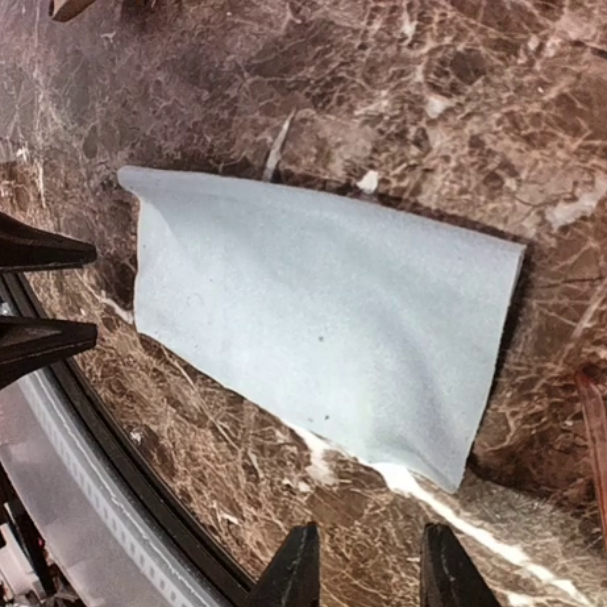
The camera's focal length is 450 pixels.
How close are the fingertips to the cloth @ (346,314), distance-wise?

2.3 in

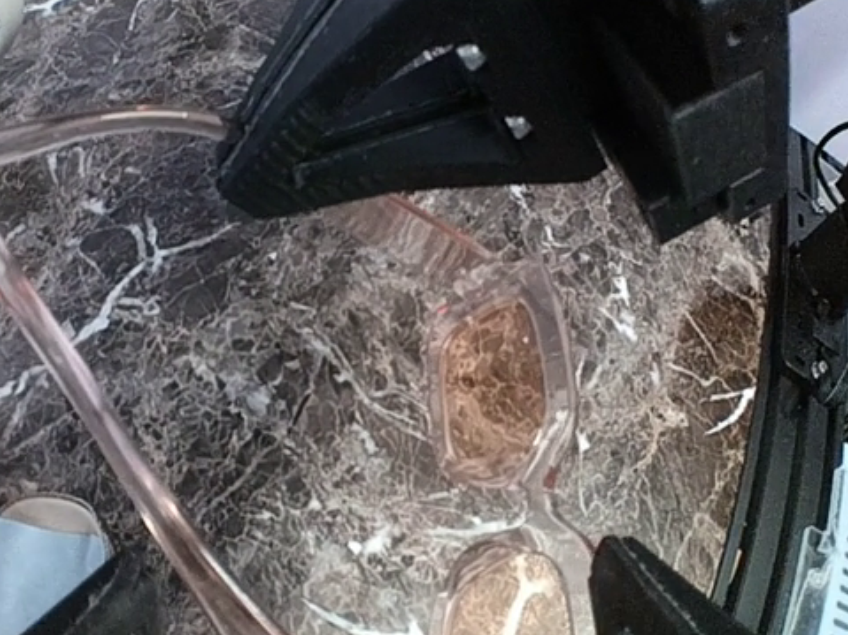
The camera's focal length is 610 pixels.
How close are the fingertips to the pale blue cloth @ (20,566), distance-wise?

6.9 in

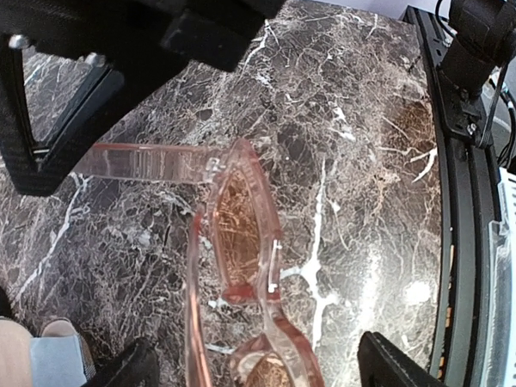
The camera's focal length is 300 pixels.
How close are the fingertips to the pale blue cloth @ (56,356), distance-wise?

7.2 in

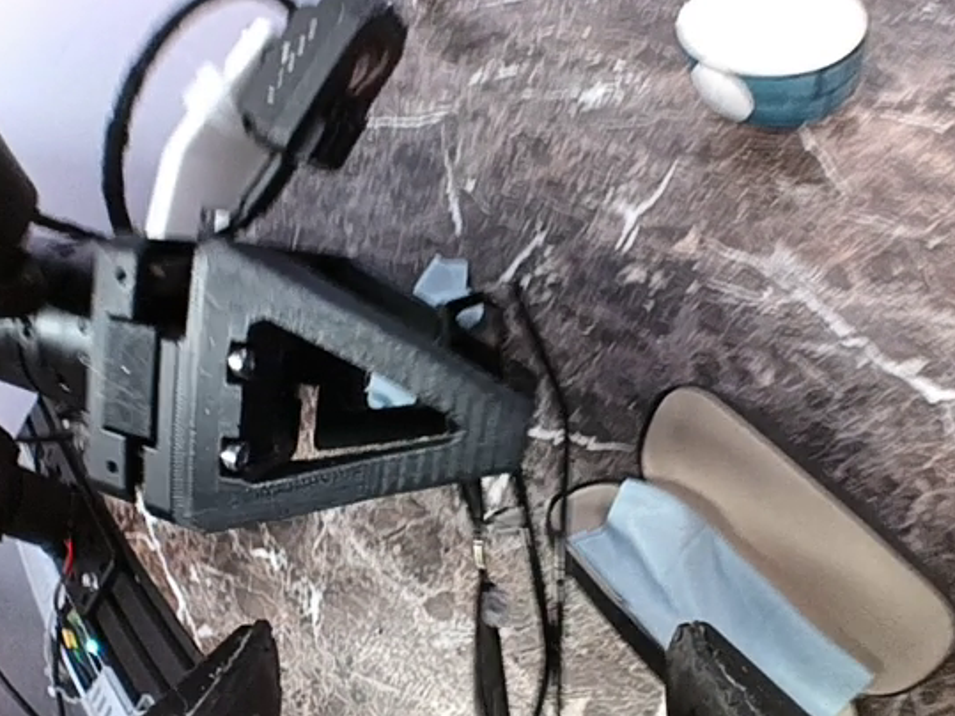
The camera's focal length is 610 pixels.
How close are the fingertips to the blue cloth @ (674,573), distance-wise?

5.9 in

